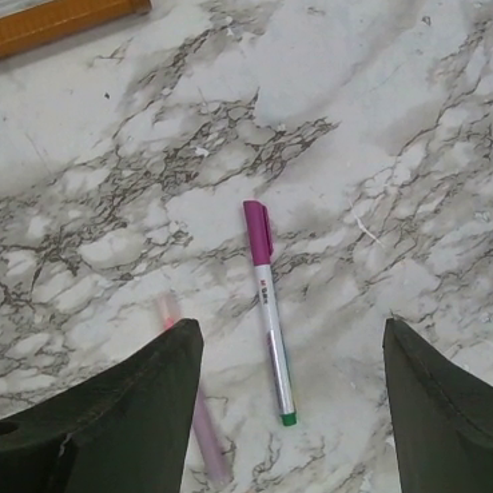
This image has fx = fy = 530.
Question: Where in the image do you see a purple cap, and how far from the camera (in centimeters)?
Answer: (255, 225), 32.8 centimeters

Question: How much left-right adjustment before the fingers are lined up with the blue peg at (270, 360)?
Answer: Not in view.

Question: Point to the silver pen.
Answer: (273, 340)

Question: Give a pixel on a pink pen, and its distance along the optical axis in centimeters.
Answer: (203, 421), 31.5 centimeters

